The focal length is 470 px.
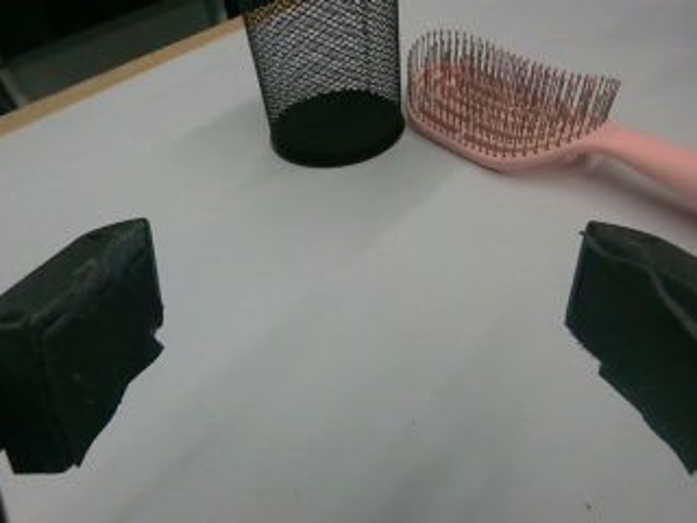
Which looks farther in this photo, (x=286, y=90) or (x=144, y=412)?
(x=286, y=90)

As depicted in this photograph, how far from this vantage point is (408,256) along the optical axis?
212 millimetres

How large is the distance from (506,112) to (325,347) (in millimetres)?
169

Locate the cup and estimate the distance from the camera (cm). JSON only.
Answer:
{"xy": [329, 75], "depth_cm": 24.9}

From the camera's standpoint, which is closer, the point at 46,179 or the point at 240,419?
the point at 240,419

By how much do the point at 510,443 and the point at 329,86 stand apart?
0.634ft

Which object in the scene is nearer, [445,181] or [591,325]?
[591,325]

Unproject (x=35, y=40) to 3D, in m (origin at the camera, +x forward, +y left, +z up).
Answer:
(1.391, 0.948, 0.670)

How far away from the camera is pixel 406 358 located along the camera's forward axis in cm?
17.4

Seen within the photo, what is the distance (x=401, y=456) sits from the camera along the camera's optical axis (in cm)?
14.9

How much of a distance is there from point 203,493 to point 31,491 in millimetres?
60

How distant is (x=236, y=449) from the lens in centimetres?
15.6

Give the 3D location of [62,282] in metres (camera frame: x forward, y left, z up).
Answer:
(0.069, 0.043, -0.003)

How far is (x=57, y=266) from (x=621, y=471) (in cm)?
15.4

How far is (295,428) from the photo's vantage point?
0.159m

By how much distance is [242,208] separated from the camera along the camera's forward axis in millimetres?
251

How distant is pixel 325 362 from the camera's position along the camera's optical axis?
0.580ft

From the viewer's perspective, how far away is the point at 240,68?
1.272 ft
